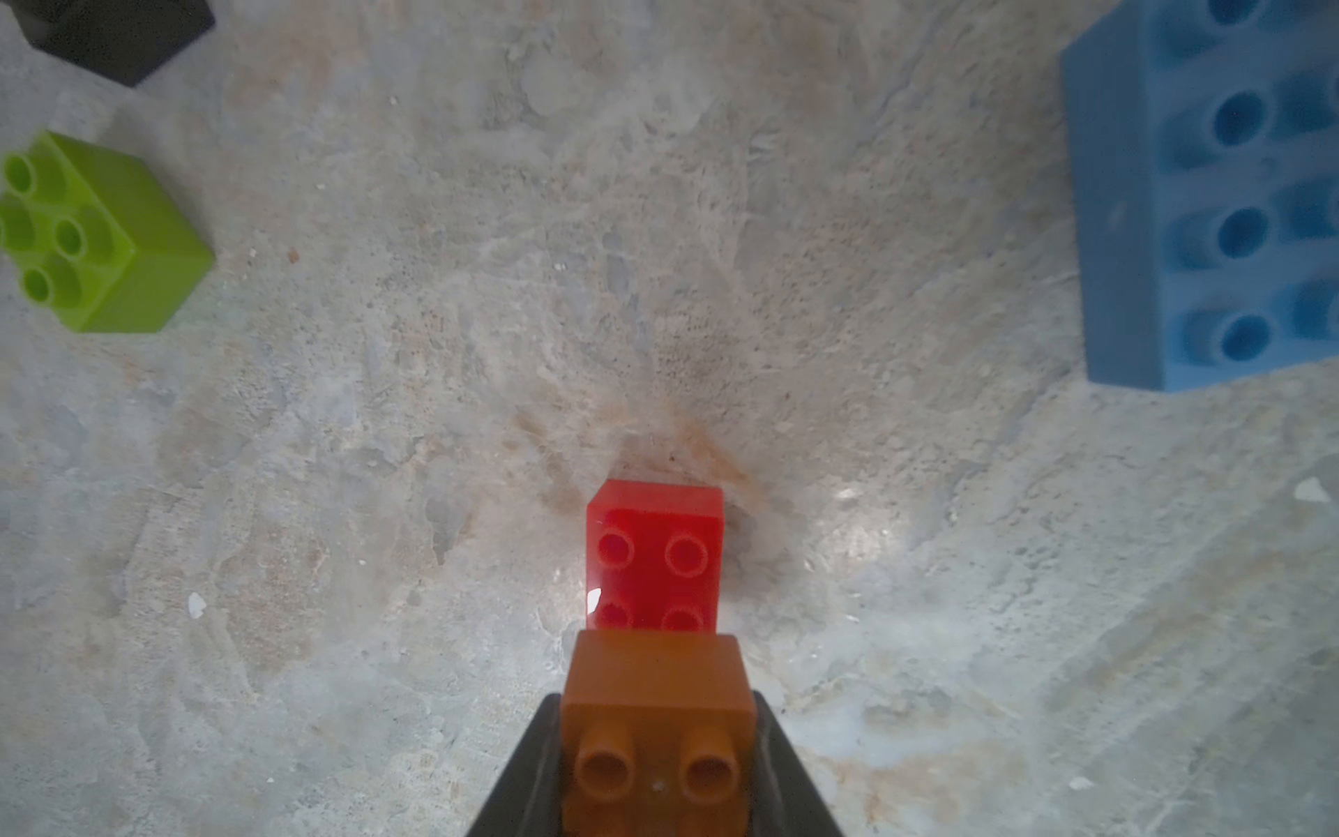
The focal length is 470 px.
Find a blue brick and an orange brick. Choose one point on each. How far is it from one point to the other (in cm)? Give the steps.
Blue brick: at (1201, 85), depth ≈ 8.0 cm
Orange brick: at (657, 722), depth ≈ 7.3 cm
Difference in the image plane ≈ 13.4 cm
Depth difference = 8.0 − 7.3 = 0.7 cm
Straight-line distance = √(difference in the image plane² + depth difference²) = √(13.4² + 0.7²) = 13.4 cm
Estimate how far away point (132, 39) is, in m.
0.115
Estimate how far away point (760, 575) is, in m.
0.129
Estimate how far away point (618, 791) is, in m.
0.069
